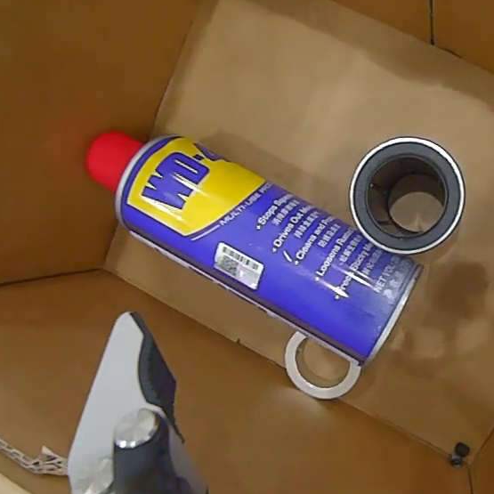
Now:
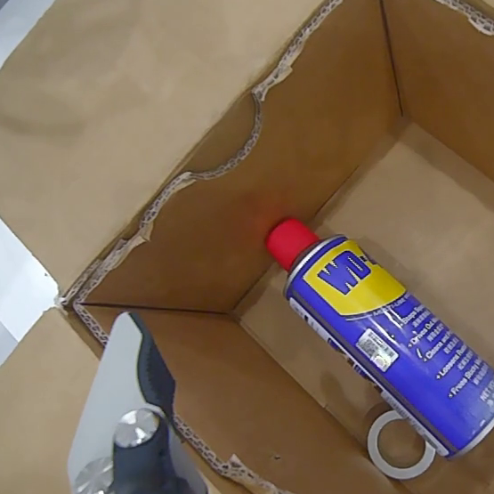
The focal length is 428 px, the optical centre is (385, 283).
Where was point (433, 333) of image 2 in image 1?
[301, 226]
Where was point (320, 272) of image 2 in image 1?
[144, 189]
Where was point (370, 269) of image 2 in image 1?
[209, 168]
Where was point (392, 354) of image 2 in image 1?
[256, 266]
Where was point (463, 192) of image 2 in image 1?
[316, 36]
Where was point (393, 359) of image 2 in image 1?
[260, 271]
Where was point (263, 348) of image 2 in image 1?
[150, 295]
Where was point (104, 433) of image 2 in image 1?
on the gripper
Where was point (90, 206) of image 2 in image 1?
out of view
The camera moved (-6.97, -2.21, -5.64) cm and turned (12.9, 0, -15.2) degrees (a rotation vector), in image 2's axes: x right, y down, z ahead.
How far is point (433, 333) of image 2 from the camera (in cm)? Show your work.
Match in image 1: (301, 226)
Lens distortion: small
With the camera's turn undone = (301, 226) rotated by (-12.9, 0, 15.2) degrees = (307, 302)
Shift in x = 307 - 433 = -126 px
Pixels from centre = 307 - 385 = -78 px
Depth = (focal length * move right - pixels from centre * move ahead) / shift = (428 * (-6.97) - (-78) * (-5.64)) / (-126) = (-2983.16 - 439.92) / (-126) = -3423.08 / (-126) = 27.2 cm
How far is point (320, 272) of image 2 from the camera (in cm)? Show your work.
Match in image 1: (144, 189)
Lens distortion: small
With the camera's turn undone = (144, 189) rotated by (-12.9, 0, 15.2) degrees = (173, 229)
Shift in x = 173 - 320 = -147 px
Pixels from centre = 173 - 385 = -212 px
Depth = (focal length * move right - pixels from centre * move ahead) / shift = (428 * (-6.97) - (-212) * (-5.64)) / (-147) = (-2983.16 - 1195.68) / (-147) = -4178.84 / (-147) = 28.4 cm
